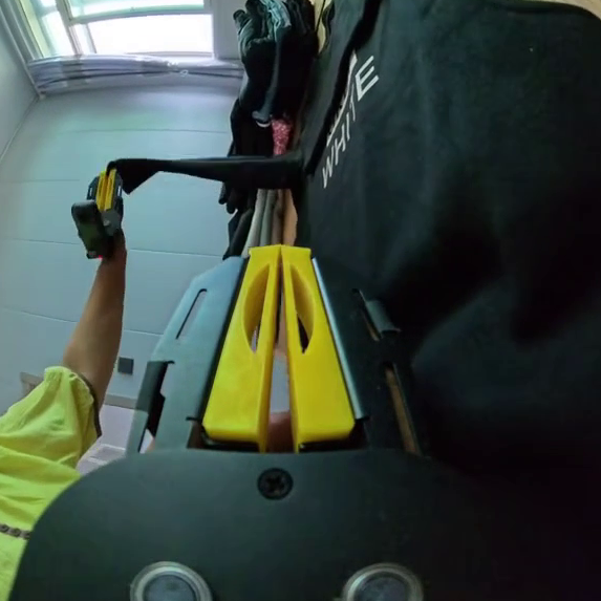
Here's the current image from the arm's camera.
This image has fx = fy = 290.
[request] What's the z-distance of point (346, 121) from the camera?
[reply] About 0.413m.
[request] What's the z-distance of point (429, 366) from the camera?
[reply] About 0.195m.
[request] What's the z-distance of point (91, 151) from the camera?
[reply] About 2.468m.
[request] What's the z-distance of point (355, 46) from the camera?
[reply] About 0.339m.
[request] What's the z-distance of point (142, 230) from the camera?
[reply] About 2.421m.
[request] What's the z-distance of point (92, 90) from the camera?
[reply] About 2.567m.
